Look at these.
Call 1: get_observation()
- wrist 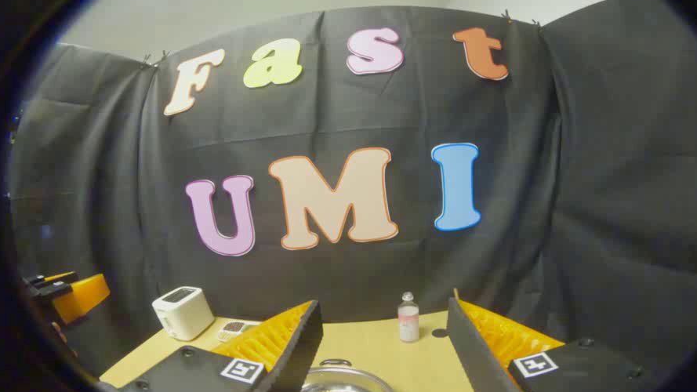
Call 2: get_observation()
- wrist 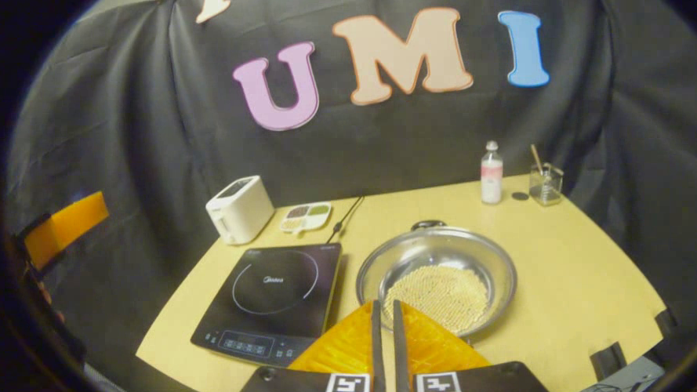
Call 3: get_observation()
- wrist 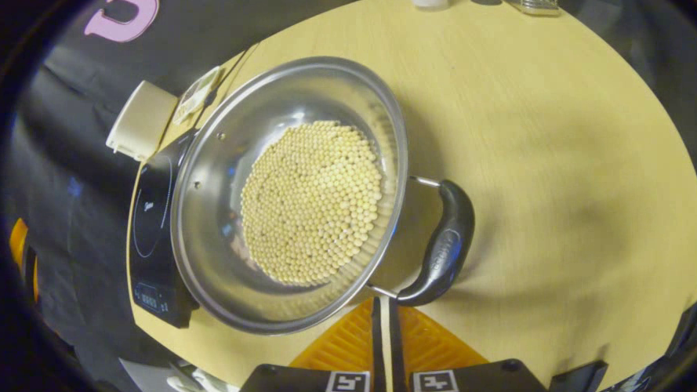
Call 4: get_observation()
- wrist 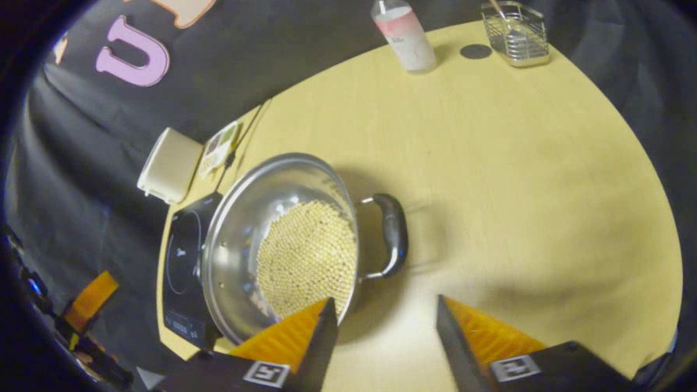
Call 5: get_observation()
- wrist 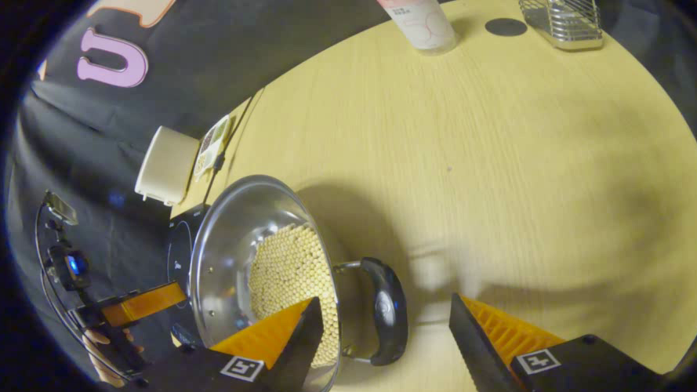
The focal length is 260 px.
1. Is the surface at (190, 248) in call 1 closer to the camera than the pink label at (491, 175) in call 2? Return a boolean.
False
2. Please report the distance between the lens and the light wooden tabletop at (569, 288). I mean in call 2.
297 mm
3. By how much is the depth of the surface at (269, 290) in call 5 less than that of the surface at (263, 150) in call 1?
444 mm
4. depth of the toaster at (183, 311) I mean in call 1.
614 mm
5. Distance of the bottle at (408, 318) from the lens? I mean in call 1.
621 mm
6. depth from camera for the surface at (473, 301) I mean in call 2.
366 mm
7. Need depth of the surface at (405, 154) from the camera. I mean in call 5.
238 mm
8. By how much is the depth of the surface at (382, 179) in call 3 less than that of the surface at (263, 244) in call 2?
487 mm
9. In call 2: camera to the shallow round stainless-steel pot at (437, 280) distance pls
440 mm
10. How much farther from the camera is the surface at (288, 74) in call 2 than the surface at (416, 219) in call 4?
379 mm
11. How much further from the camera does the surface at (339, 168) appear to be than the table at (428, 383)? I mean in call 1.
321 mm
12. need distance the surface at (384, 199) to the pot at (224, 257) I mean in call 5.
245 mm
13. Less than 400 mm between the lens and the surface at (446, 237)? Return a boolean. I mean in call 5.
True
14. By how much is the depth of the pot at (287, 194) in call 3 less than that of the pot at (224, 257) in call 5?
46 mm
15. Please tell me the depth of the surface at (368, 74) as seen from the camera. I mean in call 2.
632 mm
